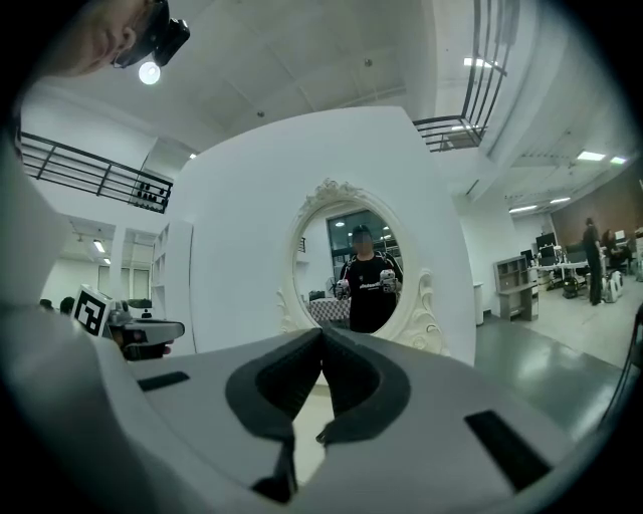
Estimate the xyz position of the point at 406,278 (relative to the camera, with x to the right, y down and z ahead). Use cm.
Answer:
(29.2, 8.1, 47.4)

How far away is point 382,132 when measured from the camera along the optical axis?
589 millimetres

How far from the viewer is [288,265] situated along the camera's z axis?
676mm

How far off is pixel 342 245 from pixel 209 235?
1158mm

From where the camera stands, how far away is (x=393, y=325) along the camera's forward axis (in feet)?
1.495

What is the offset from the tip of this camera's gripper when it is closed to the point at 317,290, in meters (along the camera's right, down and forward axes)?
(-0.005, 0.105, 0.552)

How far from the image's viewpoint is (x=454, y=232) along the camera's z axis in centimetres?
43.5

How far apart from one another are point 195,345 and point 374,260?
1763 millimetres

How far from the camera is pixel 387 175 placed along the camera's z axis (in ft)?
1.803

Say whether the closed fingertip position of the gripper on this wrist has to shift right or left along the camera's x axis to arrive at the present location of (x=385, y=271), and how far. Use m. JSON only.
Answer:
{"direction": "right", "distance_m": 0.250}

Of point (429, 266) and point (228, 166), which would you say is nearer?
point (429, 266)

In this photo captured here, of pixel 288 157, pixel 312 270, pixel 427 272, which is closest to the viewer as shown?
pixel 427 272

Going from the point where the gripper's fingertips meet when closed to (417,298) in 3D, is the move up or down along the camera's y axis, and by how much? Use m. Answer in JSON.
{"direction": "down", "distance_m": 0.089}

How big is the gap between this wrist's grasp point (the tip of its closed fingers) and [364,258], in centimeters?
51.7

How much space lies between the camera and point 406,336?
0.433 metres

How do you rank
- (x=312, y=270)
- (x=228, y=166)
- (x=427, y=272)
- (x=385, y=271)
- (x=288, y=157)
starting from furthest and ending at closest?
1. (x=228, y=166)
2. (x=288, y=157)
3. (x=312, y=270)
4. (x=385, y=271)
5. (x=427, y=272)

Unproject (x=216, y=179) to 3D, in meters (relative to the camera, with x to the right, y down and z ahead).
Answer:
(-1.041, -0.759, 1.250)

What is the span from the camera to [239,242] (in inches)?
35.08

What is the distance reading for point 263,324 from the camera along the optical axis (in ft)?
2.402

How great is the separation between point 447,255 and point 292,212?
26.45 inches

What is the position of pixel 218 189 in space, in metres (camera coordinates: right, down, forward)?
(-0.942, -0.608, 1.182)

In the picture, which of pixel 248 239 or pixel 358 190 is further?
pixel 248 239

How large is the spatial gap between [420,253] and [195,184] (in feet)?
8.067

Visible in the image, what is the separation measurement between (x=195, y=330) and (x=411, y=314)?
5.633ft

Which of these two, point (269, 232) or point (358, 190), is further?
point (269, 232)

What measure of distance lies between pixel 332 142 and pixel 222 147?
156.8cm

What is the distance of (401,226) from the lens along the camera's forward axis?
488 mm
